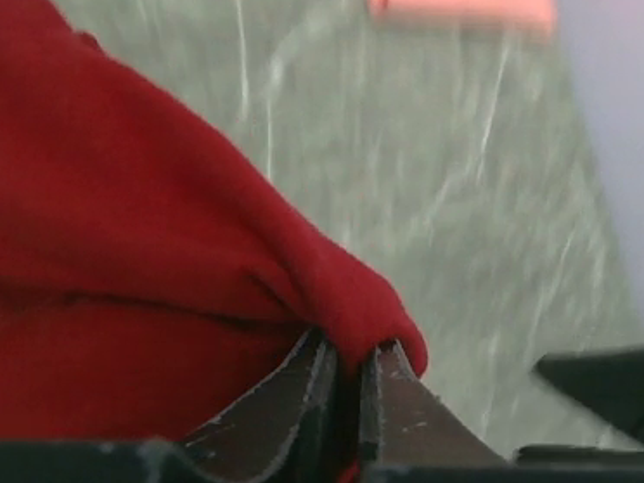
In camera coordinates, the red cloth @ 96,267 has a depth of 6.1 in.
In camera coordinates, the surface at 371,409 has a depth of 3.7 in.
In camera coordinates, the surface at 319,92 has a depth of 21.3 in.
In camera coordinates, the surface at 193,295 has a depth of 5.8 in.
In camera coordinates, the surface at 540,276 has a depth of 25.2 in.
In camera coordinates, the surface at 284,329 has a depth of 5.8 in.
